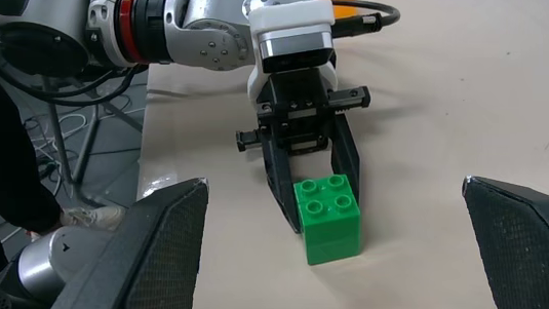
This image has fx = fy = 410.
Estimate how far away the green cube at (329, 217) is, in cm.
23.3
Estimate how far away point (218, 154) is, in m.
0.315
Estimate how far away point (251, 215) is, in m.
0.267
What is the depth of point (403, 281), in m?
0.221
